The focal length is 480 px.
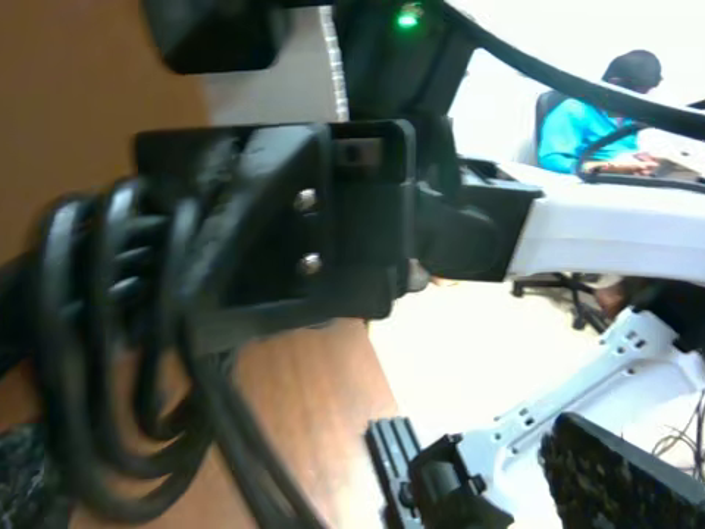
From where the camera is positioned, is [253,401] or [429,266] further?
[253,401]

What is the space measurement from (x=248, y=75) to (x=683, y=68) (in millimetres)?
3343

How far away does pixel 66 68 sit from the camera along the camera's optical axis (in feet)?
2.18

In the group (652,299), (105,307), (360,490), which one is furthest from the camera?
(360,490)

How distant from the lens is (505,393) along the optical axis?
1957 mm

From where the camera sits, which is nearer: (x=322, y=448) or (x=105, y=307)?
(x=105, y=307)

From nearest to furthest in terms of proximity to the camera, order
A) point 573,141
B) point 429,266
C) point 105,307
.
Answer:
point 105,307
point 429,266
point 573,141

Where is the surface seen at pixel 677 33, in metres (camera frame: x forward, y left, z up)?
(2.634, -1.744, 1.243)

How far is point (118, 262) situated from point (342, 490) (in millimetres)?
567

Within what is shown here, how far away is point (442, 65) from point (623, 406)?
307 mm

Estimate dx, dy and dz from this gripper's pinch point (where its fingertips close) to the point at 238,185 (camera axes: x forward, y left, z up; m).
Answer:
(0.030, 0.024, 0.055)

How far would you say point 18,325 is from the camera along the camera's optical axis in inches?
2.83

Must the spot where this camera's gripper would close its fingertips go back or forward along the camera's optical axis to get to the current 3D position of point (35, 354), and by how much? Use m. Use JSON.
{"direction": "back", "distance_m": 0.029}

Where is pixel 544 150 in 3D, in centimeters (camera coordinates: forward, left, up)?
(235.4, -92.5, 55.1)

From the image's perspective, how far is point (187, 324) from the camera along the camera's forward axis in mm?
94

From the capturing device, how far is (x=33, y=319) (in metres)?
0.07

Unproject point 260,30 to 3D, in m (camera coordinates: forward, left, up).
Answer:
(0.151, 0.030, 0.075)

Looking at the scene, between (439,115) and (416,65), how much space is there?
0.03 metres

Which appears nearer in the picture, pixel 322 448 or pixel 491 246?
pixel 491 246

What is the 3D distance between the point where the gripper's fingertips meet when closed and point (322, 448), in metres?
0.57

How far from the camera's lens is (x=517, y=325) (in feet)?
7.89

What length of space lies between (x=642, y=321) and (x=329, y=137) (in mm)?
338

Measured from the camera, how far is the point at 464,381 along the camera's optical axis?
6.547 feet

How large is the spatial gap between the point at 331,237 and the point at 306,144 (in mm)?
34

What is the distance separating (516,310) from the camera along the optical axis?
99.74 inches

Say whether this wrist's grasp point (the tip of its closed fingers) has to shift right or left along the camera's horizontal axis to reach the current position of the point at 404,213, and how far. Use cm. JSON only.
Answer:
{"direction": "right", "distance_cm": 2.4}

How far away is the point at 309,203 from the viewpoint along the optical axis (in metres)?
0.15
